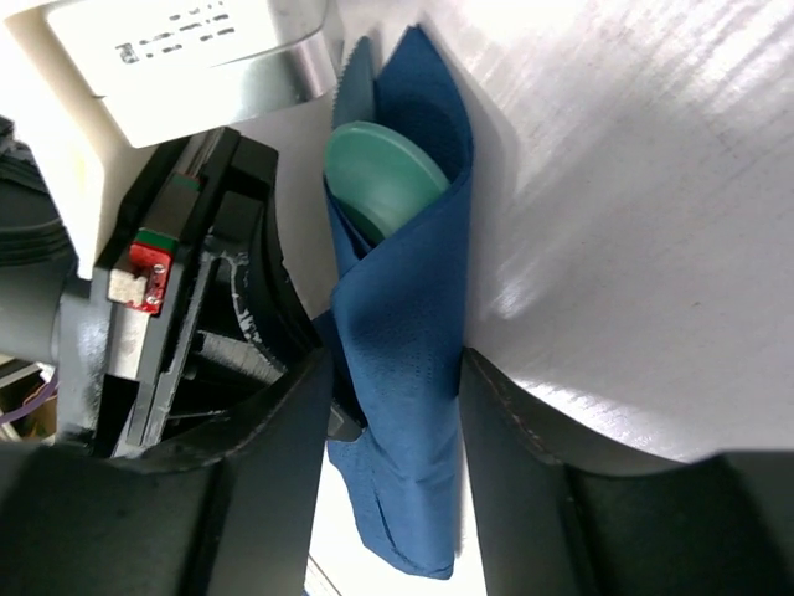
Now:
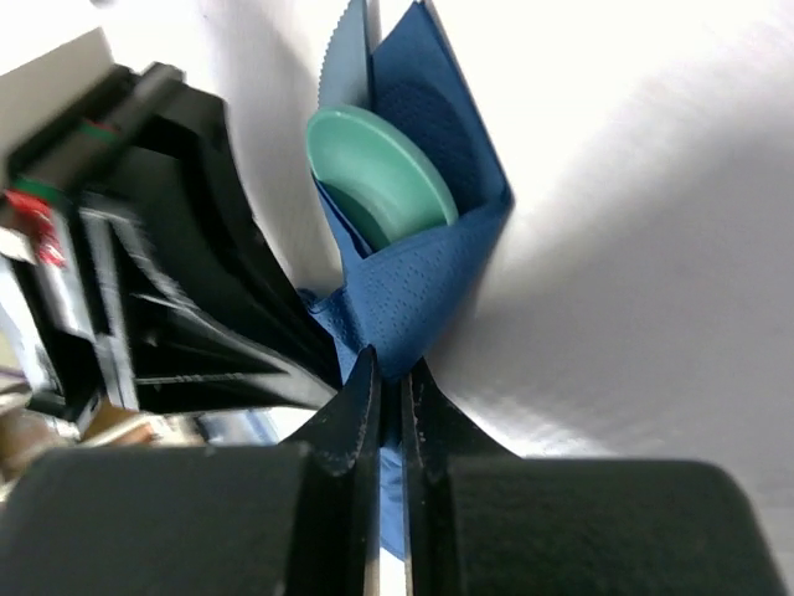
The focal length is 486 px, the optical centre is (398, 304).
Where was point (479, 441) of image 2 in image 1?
on the gripper
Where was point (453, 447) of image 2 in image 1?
on the gripper
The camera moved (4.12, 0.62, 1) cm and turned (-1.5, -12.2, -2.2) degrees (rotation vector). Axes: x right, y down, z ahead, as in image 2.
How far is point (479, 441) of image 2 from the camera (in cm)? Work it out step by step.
In image 1: it moves with the camera, so can't triangulate
Depth ≈ 8.0 cm
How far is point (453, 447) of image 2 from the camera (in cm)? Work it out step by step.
In image 1: it moves with the camera, so can't triangulate
Depth ≈ 7.6 cm
